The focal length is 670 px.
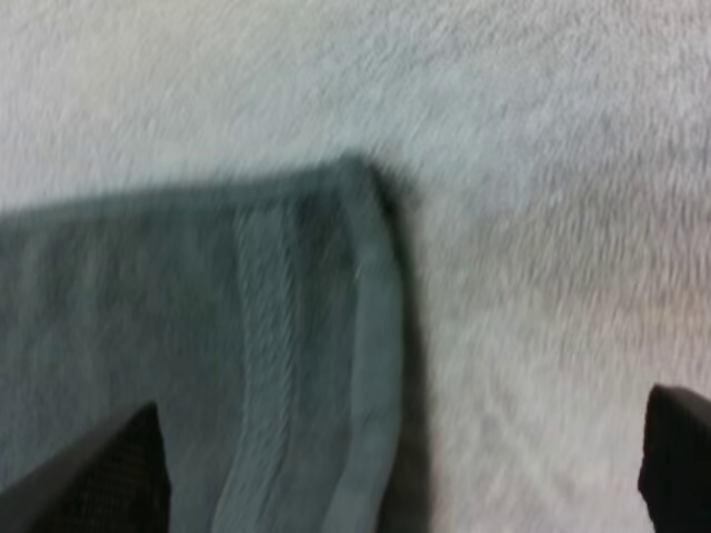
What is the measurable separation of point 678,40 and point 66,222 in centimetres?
27.1

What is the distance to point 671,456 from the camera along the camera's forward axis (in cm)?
10.7

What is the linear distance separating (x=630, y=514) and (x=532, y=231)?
0.285ft

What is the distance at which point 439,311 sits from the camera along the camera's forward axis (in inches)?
8.88

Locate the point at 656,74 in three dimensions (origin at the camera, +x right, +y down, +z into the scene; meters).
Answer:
(0.082, -0.057, 0.192)

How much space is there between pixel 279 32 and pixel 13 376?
0.22 m

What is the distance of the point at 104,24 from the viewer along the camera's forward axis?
31.1cm

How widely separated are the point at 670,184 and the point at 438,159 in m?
0.07

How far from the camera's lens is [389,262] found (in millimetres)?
232

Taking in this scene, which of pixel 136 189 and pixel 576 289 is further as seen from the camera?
pixel 136 189

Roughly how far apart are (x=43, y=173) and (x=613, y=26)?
269 mm

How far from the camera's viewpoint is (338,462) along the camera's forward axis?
0.24m

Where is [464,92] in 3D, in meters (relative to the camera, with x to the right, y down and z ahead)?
(0.033, -0.060, 0.221)

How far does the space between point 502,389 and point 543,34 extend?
0.362 ft

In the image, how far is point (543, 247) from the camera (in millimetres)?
208

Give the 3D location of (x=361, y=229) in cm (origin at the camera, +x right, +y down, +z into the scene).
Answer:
(-0.1, -1.7, 23.6)

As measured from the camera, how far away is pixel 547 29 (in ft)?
0.68

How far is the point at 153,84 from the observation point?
0.29 m

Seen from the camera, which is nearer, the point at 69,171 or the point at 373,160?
the point at 373,160

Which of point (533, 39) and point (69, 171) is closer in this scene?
point (533, 39)

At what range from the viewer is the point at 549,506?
0.21m
